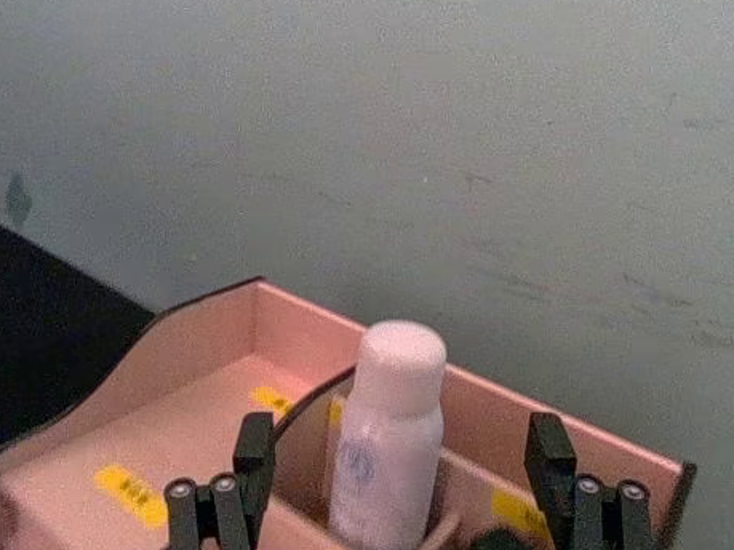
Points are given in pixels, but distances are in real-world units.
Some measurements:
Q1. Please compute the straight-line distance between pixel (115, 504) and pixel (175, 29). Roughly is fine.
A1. Close to 40 cm.

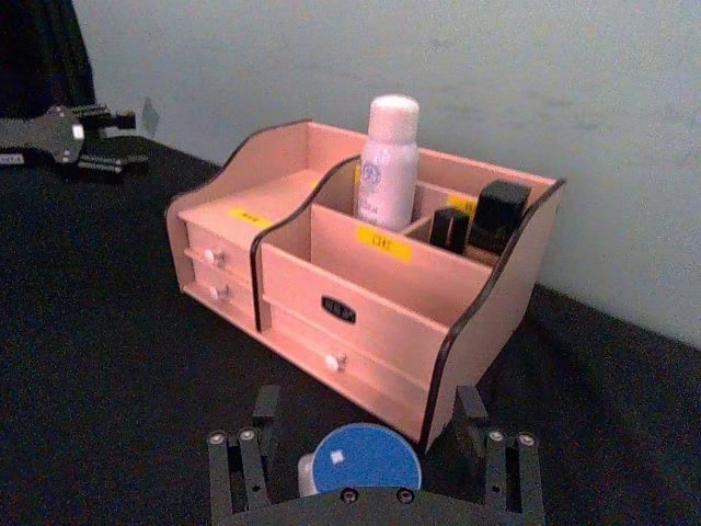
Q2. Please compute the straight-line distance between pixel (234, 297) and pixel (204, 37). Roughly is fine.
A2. Close to 48 cm.

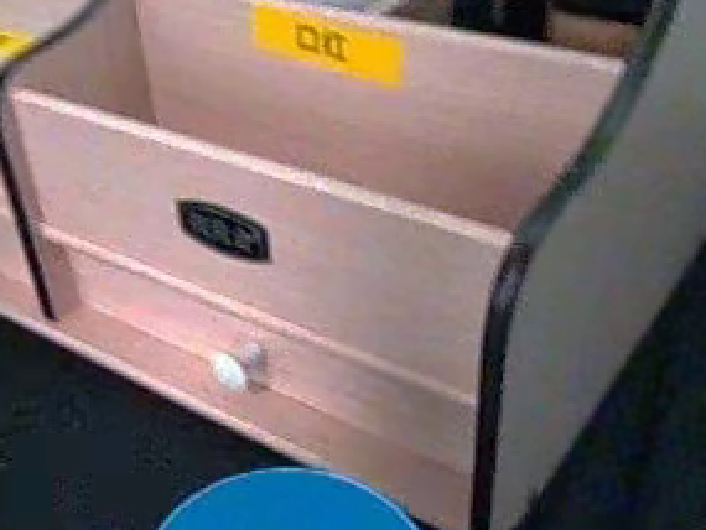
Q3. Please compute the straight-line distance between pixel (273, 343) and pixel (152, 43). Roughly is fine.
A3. Close to 11 cm.

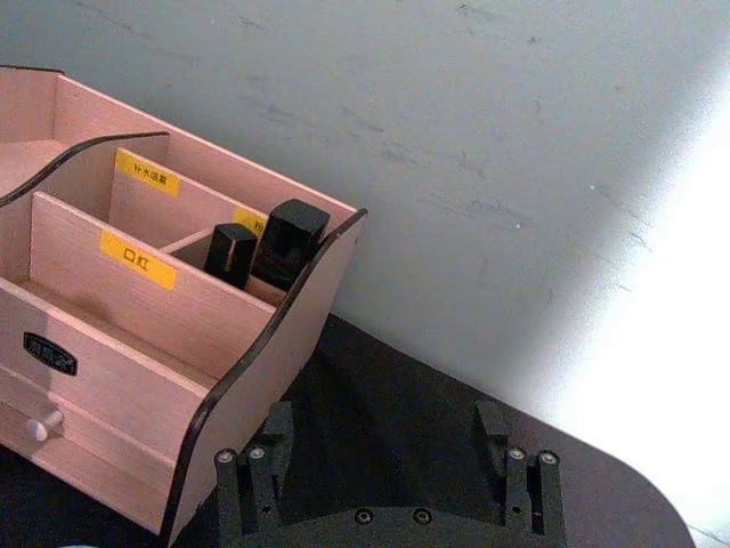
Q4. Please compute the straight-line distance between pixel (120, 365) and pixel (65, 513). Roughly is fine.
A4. Close to 9 cm.

